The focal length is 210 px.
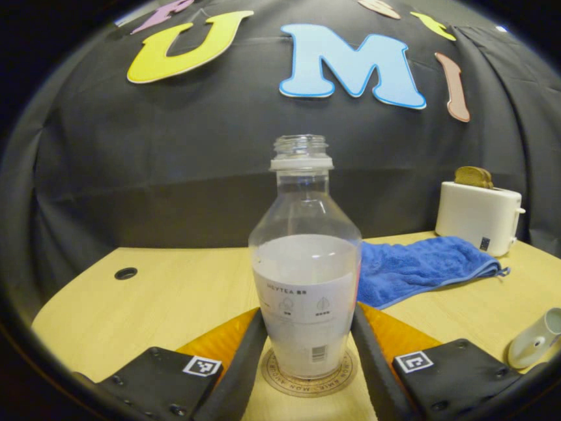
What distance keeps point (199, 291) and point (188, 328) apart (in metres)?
0.096

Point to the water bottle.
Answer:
(306, 285)

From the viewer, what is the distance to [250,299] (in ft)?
0.949

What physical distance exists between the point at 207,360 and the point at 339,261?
8.2 centimetres

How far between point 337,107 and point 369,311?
17.21 inches

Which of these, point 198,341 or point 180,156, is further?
point 180,156

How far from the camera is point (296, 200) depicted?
10.1cm

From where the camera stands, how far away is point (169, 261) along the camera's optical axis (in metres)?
0.420

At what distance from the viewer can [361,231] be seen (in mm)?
478

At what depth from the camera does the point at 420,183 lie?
43.9 cm

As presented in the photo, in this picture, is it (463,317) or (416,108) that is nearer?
(463,317)

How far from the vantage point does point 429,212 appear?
0.466m

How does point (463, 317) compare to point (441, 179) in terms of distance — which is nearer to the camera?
point (463, 317)

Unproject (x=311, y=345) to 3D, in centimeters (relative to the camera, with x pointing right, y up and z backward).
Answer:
(1.7, -9.2, -10.0)

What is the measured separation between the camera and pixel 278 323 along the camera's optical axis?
10.3cm

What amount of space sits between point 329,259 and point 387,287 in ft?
0.814

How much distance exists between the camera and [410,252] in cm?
32.4

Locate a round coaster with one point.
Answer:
(309, 377)

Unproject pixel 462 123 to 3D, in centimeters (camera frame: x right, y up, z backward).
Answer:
(53.5, 31.2, -39.2)
